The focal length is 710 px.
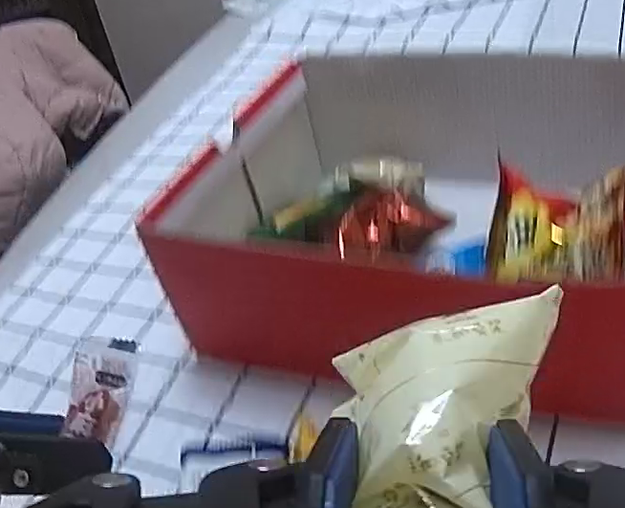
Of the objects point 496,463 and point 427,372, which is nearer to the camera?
point 496,463

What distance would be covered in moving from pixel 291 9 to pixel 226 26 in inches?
3.84

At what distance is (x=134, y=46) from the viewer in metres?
1.475

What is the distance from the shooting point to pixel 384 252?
449 millimetres

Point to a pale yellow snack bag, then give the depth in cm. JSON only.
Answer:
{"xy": [440, 392], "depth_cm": 13.7}

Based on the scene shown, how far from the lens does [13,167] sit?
1068 mm

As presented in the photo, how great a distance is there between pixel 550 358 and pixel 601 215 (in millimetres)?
101

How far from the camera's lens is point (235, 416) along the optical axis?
0.409 meters

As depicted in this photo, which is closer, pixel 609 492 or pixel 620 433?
pixel 609 492

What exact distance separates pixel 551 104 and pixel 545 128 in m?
0.020

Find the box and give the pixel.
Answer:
(420, 304)

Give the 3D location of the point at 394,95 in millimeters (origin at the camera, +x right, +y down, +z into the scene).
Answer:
(58, -116, 508)

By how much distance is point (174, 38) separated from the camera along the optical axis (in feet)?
4.692

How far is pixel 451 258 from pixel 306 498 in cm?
31.2

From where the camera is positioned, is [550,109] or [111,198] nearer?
[550,109]

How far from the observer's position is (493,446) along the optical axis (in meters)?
0.124

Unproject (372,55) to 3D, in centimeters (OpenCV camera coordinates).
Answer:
(4.0, -14.3, 49.9)

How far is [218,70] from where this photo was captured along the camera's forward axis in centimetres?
83.6

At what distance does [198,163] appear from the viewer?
432 mm
